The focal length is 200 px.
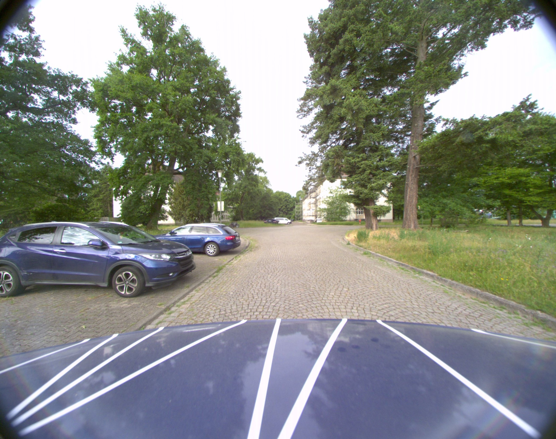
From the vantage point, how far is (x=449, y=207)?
42.2 ft

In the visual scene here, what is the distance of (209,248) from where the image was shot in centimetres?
864

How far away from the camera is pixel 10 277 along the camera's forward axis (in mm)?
3908

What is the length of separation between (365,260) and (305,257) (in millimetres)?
2498

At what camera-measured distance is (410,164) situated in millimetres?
14908

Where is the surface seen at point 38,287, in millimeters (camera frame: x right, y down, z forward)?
(-4929, 1348, 3993)

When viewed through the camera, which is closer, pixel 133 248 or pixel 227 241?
pixel 133 248

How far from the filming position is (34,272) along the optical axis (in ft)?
13.0

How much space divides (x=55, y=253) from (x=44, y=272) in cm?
41

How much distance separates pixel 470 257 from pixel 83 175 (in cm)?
2658

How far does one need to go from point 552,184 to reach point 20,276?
38.3 m

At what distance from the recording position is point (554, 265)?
468 centimetres

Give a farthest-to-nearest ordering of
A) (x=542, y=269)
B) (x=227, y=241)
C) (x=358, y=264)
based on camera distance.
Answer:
(x=227, y=241) > (x=358, y=264) > (x=542, y=269)

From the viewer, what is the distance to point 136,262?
13.2ft

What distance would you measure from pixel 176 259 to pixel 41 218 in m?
27.5

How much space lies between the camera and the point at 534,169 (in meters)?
18.5

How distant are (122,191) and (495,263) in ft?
112

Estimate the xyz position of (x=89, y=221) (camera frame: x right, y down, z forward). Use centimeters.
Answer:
(-2282, 2, 2350)

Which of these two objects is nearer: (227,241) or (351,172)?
(227,241)

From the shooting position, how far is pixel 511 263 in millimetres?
5200

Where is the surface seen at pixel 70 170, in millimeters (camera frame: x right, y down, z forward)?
(-14551, -3530, 13610)

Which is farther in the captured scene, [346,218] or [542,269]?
[346,218]

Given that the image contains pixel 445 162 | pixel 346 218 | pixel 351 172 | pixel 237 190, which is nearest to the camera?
pixel 445 162
